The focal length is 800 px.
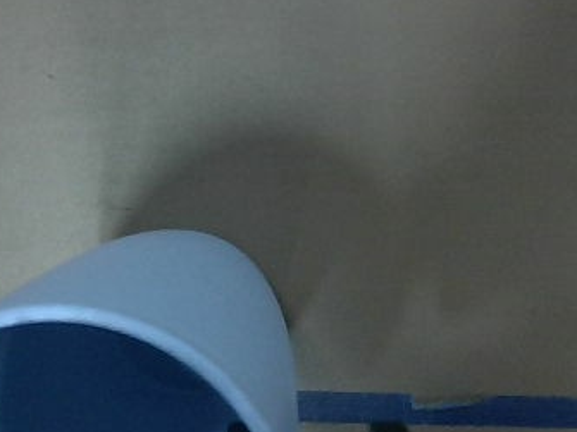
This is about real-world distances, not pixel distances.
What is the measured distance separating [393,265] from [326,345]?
0.031 metres

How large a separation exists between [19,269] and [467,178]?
13.5 cm

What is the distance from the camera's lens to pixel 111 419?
0.223 m

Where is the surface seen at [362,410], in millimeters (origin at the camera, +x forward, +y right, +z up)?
(242, 22, -58)

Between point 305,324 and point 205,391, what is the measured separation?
3.8 cm

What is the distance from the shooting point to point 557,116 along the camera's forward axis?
0.218m

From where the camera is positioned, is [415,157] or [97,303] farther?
[415,157]

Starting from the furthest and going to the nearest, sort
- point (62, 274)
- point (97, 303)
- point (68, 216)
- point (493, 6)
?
point (68, 216), point (493, 6), point (62, 274), point (97, 303)

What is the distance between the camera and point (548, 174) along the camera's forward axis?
0.222 m

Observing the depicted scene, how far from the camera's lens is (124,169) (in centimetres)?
23.1

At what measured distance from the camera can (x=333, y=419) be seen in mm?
244

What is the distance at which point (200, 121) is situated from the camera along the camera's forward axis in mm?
226

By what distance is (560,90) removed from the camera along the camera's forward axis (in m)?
0.217

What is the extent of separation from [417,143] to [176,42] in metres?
0.073

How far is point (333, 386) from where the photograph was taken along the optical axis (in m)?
0.241

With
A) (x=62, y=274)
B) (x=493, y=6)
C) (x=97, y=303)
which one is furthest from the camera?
(x=493, y=6)

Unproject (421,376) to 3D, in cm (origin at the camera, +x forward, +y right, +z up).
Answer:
(23.8, 3.9, -4.7)

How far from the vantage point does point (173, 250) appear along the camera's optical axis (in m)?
0.192

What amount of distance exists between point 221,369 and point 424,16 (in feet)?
0.407

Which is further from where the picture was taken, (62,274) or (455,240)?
(455,240)

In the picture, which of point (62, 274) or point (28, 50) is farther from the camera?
point (28, 50)

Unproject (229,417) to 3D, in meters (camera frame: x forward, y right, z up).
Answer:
(0.238, -0.017, -0.060)

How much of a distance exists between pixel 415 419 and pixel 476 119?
9.0 cm
